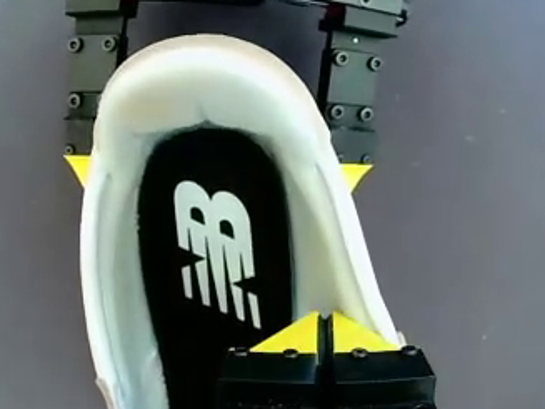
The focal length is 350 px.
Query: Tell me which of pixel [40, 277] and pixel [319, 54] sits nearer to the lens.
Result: Pixel [40, 277] is closest.
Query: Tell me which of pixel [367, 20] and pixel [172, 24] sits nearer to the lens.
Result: Pixel [367, 20] is closest.
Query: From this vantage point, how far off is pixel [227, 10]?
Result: About 18.2 centimeters from the camera.
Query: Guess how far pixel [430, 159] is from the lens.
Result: Roughly 19.5 centimeters.
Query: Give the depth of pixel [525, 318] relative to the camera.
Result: Roughly 20.2 centimeters from the viewpoint.
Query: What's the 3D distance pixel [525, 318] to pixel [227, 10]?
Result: About 29.2 centimeters apart.
